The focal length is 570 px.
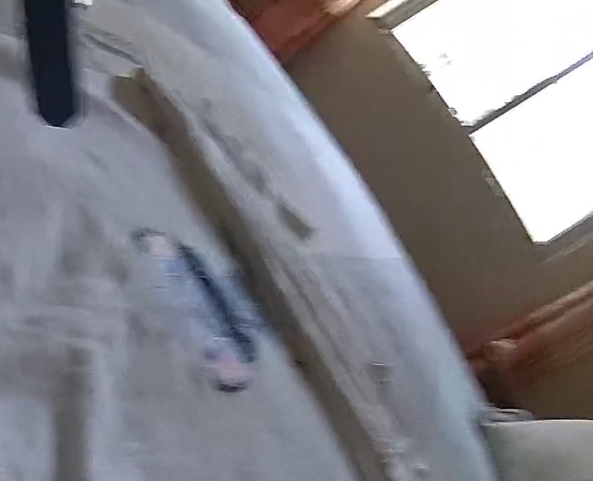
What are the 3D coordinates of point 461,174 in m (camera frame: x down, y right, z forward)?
(-0.328, 0.770, 2.585)

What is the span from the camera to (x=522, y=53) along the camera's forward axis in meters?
2.619

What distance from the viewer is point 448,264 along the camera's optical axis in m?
2.553

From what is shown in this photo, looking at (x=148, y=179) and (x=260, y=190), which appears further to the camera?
(x=260, y=190)

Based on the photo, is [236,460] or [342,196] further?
[342,196]

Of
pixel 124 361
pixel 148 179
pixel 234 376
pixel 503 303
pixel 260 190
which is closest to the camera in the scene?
pixel 124 361

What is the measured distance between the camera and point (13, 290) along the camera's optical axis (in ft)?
0.618

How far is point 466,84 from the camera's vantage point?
2691 mm

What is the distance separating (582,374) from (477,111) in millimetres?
1281

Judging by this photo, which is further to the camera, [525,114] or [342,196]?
[525,114]

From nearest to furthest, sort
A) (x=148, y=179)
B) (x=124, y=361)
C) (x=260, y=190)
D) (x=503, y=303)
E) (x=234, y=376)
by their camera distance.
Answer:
(x=124, y=361)
(x=234, y=376)
(x=148, y=179)
(x=260, y=190)
(x=503, y=303)

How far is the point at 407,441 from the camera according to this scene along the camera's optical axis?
0.514 meters

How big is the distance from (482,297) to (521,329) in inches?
9.32

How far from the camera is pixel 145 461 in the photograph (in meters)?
0.198

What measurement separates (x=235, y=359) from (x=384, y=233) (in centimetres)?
102.2

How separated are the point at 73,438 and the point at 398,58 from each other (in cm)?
273.7

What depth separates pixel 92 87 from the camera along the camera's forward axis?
36.3cm

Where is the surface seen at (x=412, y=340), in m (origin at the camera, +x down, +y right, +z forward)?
(0.142, 0.178, 0.847)

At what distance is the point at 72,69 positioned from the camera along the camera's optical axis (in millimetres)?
173

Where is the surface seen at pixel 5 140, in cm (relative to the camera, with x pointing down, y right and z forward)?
(-5.2, -13.1, 24.2)

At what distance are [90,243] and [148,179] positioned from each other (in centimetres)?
10.7

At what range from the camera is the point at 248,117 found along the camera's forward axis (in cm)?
72.3
